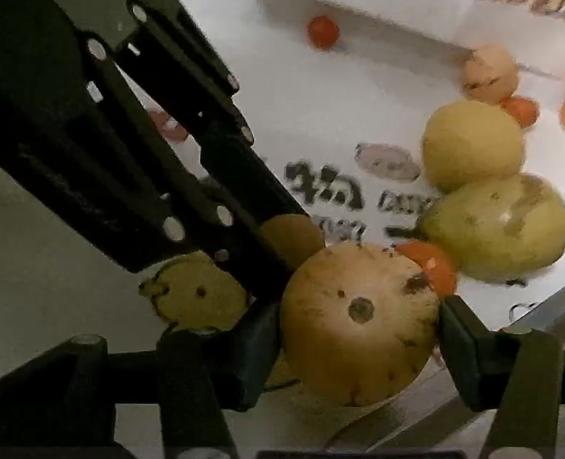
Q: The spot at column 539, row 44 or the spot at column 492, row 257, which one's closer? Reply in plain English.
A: The spot at column 492, row 257, by the look of it.
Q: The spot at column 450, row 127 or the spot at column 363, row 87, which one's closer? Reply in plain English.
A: The spot at column 450, row 127, by the look of it.
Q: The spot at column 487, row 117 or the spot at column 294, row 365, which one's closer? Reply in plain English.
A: The spot at column 294, row 365, by the look of it.
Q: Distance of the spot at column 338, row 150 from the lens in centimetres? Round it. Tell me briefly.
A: Close to 30 centimeters.
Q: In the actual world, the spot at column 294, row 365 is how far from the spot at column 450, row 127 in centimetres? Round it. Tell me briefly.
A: ~19 centimeters
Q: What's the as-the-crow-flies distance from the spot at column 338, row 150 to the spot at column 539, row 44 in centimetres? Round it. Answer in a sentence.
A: I'd say 23 centimeters.
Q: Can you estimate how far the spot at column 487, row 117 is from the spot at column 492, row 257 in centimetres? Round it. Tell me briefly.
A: Estimated: 9 centimeters.
